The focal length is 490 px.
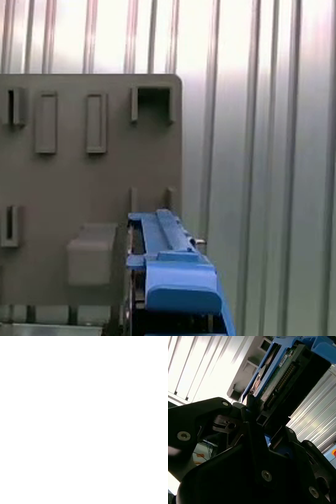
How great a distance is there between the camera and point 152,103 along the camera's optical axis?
45.5 centimetres

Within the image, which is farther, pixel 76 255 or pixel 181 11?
pixel 181 11

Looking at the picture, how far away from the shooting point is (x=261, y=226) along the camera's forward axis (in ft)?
1.556

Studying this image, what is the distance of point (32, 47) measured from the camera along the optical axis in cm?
45.5

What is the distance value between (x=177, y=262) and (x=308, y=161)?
37.3 cm

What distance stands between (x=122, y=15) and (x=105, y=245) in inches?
9.51

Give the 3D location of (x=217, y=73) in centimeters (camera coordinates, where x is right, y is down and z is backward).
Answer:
(4.7, -9.2, -46.8)

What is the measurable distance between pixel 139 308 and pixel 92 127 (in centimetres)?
34.2

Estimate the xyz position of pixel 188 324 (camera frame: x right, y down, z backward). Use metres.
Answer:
(0.005, 0.037, -0.117)

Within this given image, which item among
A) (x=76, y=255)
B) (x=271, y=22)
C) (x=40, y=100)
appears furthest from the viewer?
(x=271, y=22)

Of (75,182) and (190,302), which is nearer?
(190,302)

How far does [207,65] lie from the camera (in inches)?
18.41

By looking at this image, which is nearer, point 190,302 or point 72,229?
point 190,302

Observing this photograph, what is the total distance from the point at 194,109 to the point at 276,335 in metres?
0.228

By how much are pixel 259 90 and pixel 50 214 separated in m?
0.231

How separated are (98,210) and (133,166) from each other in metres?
0.052

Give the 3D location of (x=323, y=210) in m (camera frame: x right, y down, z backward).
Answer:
(0.148, 0.039, -0.478)

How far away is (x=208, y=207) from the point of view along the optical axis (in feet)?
1.545

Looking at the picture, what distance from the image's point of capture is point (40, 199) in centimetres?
45.2

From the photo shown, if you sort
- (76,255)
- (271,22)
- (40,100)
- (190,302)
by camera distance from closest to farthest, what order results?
1. (190,302)
2. (76,255)
3. (40,100)
4. (271,22)

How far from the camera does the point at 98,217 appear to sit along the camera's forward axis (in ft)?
1.497

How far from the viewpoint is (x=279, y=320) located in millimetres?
478

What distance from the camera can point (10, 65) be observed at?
45.4 cm
